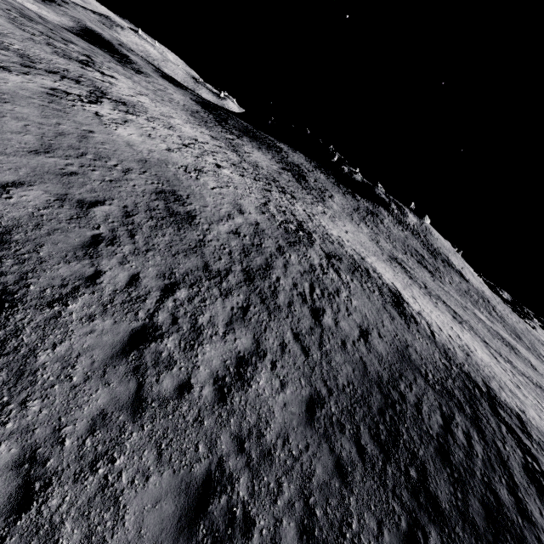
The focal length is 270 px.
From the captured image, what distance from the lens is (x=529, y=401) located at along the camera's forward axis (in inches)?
769

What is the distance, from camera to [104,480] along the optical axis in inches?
206

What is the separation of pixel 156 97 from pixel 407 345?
4267cm

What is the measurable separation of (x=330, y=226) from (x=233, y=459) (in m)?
30.0

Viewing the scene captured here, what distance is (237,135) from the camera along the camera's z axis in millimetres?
56562

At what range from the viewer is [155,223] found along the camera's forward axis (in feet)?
39.2

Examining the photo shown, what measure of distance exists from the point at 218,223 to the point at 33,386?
10.9 metres

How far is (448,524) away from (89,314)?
39.4 feet

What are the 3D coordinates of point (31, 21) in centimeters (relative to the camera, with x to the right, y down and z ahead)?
(-2368, -2460, 2673)

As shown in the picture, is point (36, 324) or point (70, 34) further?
point (70, 34)

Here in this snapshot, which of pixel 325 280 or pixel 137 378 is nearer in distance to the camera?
pixel 137 378

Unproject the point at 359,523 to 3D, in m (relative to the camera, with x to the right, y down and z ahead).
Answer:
(2.23, 6.37, 6.89)

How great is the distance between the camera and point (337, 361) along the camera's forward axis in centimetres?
1133

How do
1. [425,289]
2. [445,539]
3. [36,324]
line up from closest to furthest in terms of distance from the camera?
[36,324] → [445,539] → [425,289]

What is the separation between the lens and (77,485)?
16.4 feet

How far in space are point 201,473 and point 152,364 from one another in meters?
2.88

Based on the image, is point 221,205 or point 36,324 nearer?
point 36,324

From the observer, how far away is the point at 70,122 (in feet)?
46.4

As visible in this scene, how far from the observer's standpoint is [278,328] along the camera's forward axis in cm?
1104

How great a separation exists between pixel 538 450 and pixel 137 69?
79.7 metres

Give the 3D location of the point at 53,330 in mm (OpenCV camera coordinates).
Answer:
(-5367, 1433, 6695)

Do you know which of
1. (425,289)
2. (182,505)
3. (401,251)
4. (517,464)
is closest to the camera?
(182,505)

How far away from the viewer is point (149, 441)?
605 cm
